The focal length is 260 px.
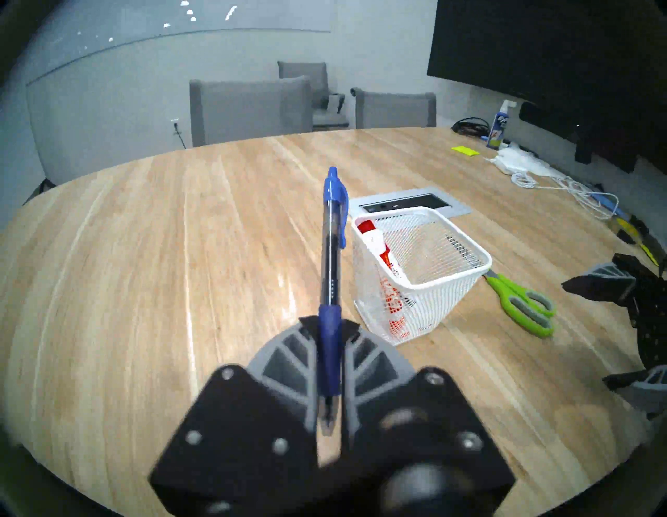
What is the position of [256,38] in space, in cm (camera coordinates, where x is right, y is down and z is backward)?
(-62.3, -180.4, -182.0)

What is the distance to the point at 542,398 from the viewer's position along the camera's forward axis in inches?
8.33

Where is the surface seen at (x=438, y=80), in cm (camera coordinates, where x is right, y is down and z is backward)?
(57.8, -95.2, -124.4)

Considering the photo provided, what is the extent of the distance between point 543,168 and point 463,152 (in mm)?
313

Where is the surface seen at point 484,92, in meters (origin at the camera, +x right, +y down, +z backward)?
(0.715, -0.771, -1.052)

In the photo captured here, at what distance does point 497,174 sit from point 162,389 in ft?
2.875

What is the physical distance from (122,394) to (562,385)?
0.442 m

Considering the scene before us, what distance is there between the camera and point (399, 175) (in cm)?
60.8

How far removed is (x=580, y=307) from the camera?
30.5 cm

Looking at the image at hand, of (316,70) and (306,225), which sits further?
(316,70)

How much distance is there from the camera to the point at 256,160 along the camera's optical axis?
0.634 meters

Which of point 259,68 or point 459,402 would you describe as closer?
point 459,402

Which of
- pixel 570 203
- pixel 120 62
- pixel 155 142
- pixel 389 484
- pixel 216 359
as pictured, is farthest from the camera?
pixel 155 142

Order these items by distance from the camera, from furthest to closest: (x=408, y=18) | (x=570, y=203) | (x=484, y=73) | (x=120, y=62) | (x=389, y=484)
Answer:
(x=120, y=62), (x=408, y=18), (x=484, y=73), (x=570, y=203), (x=389, y=484)

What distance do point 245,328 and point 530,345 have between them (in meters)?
0.322

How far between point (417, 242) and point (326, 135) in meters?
0.713

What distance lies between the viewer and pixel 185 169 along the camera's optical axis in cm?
58.2

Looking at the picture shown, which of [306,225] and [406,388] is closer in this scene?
[406,388]

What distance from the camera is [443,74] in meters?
1.092

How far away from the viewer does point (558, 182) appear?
0.700 meters

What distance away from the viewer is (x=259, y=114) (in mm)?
902

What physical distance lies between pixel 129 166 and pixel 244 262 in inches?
22.04

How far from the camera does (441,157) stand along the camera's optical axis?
74.9 centimetres
